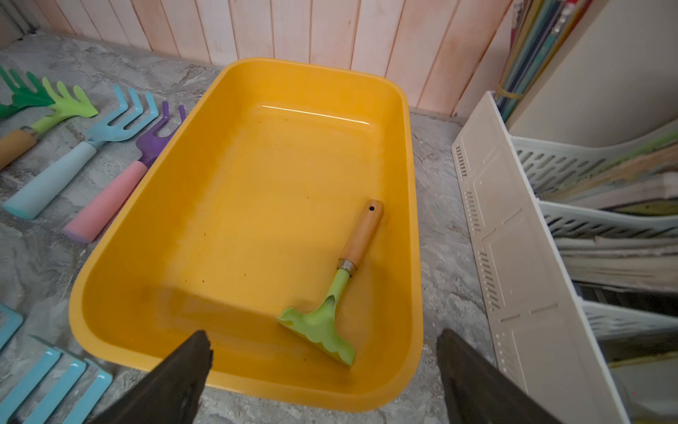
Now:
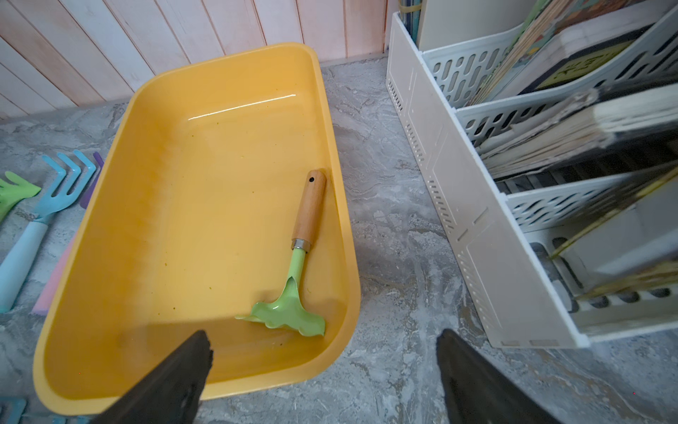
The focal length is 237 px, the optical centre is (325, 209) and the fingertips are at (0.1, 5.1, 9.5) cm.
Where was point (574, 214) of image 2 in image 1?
[618, 338]
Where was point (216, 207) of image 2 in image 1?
[268, 198]
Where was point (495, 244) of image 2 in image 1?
[556, 343]
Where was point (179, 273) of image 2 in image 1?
[216, 248]
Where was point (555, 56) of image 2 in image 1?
[652, 191]
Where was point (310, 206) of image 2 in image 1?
[365, 233]
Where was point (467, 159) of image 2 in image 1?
[543, 250]
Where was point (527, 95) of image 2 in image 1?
[610, 214]
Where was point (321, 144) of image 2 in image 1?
[383, 178]
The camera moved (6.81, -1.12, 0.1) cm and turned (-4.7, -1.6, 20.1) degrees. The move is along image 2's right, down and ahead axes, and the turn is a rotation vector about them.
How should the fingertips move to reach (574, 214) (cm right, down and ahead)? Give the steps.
Match in image 1: (618, 338)
Lens distortion: small
Without the rotation = (618, 338) rotated by (4.7, 1.6, -20.1) degrees = (652, 209)
Parallax in x = 652 − 574 = 78 px
Pixels from centre = 652 − 325 = 327 px
Depth = (focal length × move right − pixels from centre × move ahead) / parallax = (237 × 6.81 − 327 × 0.1) / 78 = (1613.97 − 32.7) / 78 = 1581.27 / 78 = 20.3 cm
Right of the camera = (x − centre x) × depth / focal length = (574 − 325) × 20.3 / 237 = 21.3 cm
Down from the camera = (y − centre y) × depth / focal length = (214 − 209) × 20.3 / 237 = 0.4 cm
From the fingertips = (right, down, depth) − fingertips = (21.3, 0.4, 20.3) − (0.1, 5.1, 9.5) = (21.2, -4.7, 10.8) cm
Would the fingertips close on that exact spot? no
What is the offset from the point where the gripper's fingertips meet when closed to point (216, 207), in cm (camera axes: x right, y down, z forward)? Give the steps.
Match in image 1: (268, 198)
Lens distortion: small
Without the rotation = (268, 198) rotated by (4.7, 1.6, -20.1) degrees = (271, 198)
Parallax in x = 271 − 216 = 55 px
Pixels from centre = 271 − 325 = -54 px
Depth = (focal length × move right − pixels from centre × move ahead) / parallax = (237 × 6.81 − (-54) × 0.1) / 55 = (1613.97 − (-5.4)) / 55 = 1619.37 / 55 = 29.4 cm
Right of the camera = (x − centre x) × depth / focal length = (216 − 325) × 29.4 / 237 = -13.5 cm
Down from the camera = (y − centre y) × depth / focal length = (207 − 209) × 29.4 / 237 = -0.2 cm
From the fingertips = (right, down, depth) − fingertips = (-13.5, -0.2, 29.4) − (0.1, 5.1, 9.5) = (-13.6, -5.3, 19.9) cm
Would the fingertips close on that exact spot? no
